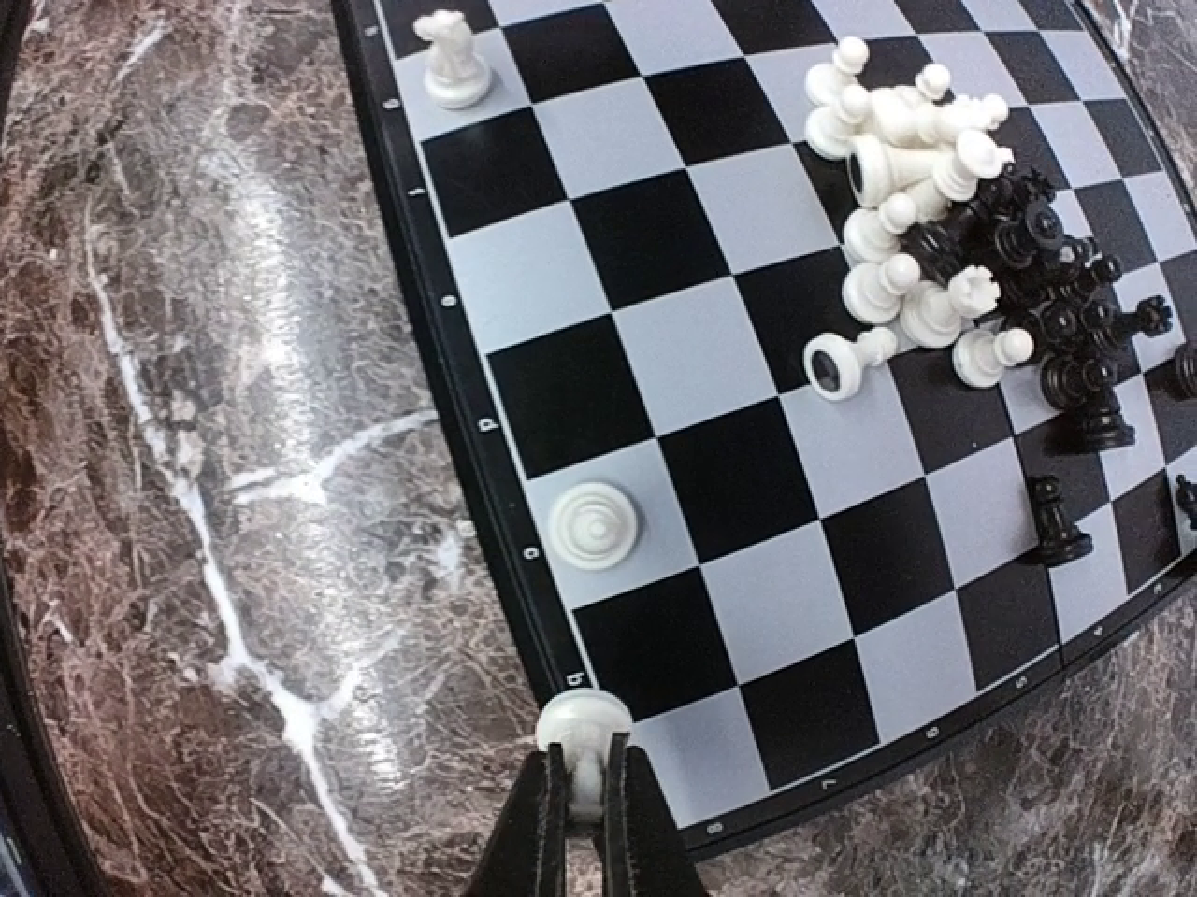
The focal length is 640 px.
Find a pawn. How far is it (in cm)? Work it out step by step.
Position in the image: (595, 524)
Endpoints: (548, 526), (638, 526)
Span in the image = 638 - 548 = 90 px
Real span ≈ 2.0 cm
Depth = focal length * real span / span in the image = 640 * 2.0 / 90 = 14.2 cm
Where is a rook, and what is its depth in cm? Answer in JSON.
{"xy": [449, 56], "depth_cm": 13.7}
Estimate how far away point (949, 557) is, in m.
0.146
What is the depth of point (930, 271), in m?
0.136
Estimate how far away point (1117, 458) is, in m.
0.147
